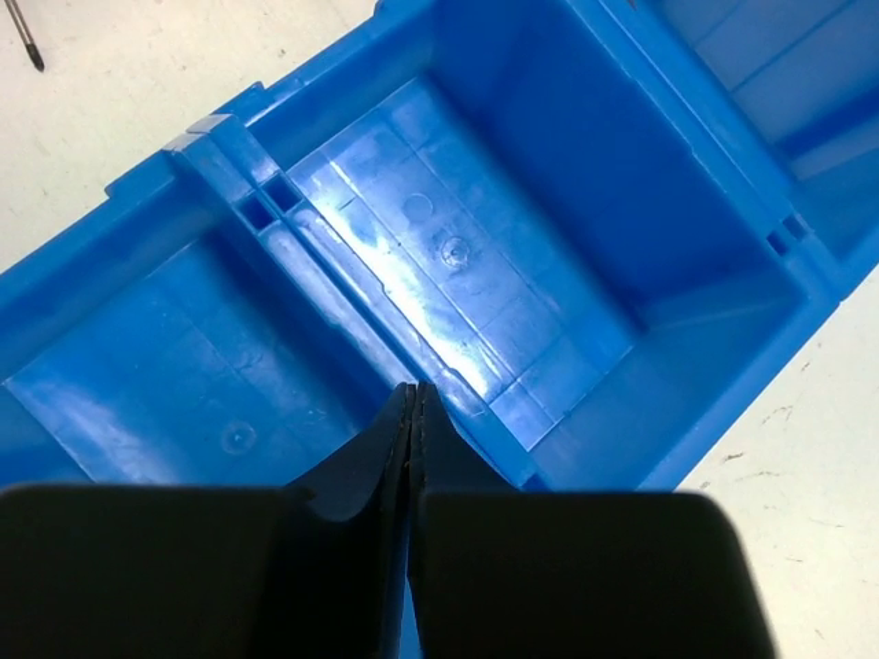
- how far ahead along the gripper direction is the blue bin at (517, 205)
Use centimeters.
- 17.7 cm
